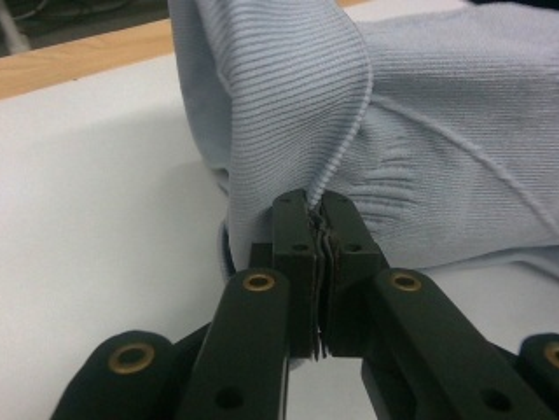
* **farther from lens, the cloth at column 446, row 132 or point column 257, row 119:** cloth at column 446, row 132
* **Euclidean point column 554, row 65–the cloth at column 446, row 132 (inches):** 1.3
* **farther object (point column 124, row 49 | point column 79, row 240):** point column 124, row 49
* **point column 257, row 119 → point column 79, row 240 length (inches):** 5.6
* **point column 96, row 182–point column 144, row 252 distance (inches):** 2.3
